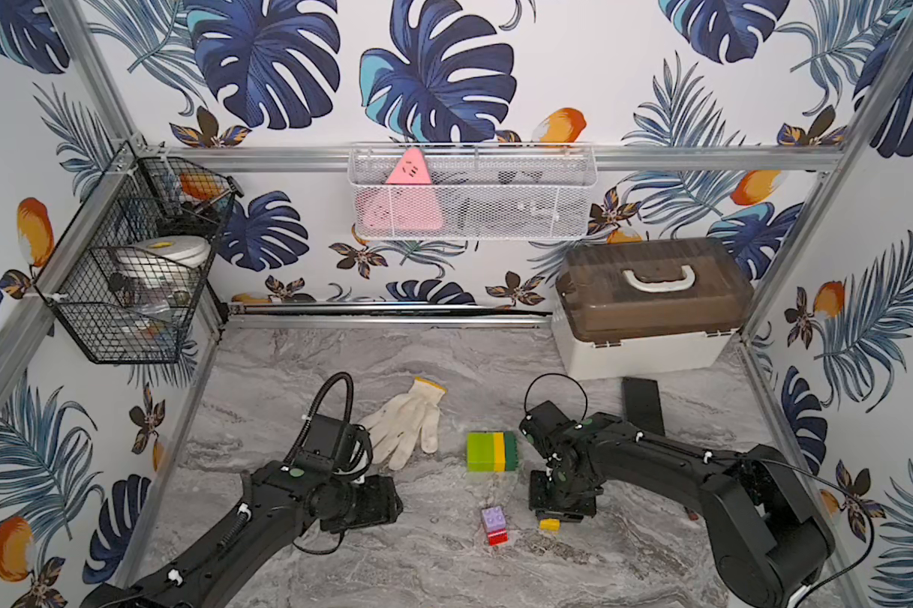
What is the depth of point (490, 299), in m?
1.28
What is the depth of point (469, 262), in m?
1.18
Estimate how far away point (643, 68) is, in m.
0.85
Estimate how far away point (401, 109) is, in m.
0.90
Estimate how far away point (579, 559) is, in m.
0.91
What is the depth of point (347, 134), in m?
0.94
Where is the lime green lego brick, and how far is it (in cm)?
(479, 446), 99.6 cm
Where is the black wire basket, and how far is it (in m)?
(129, 274), 0.822 m
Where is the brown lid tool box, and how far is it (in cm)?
(652, 304), 99.7 cm
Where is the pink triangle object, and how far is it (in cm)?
(407, 204), 88.5 cm
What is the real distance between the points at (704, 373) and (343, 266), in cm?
79.0
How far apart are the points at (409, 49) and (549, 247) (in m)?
0.47
